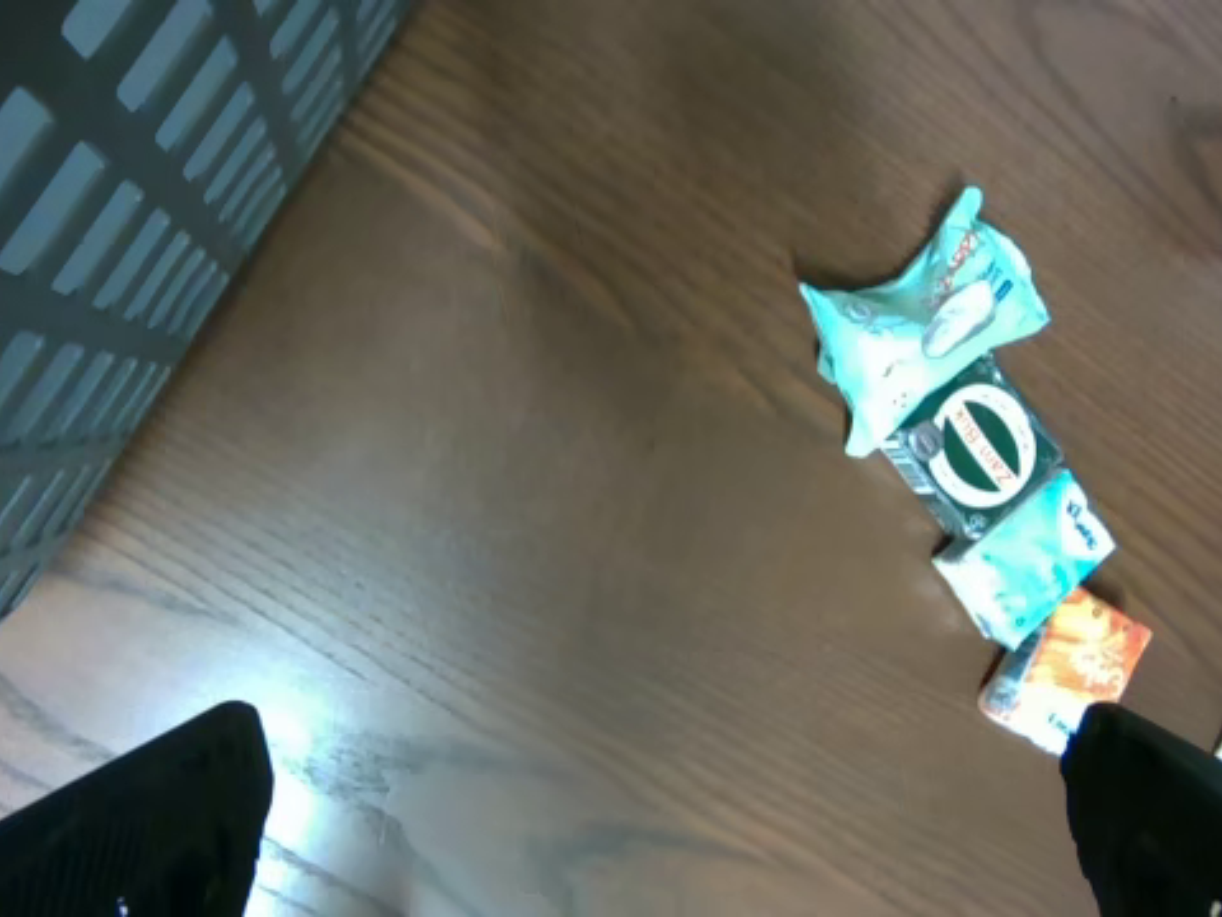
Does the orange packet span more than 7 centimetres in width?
Nope

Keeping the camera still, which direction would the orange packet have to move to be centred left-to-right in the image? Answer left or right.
left

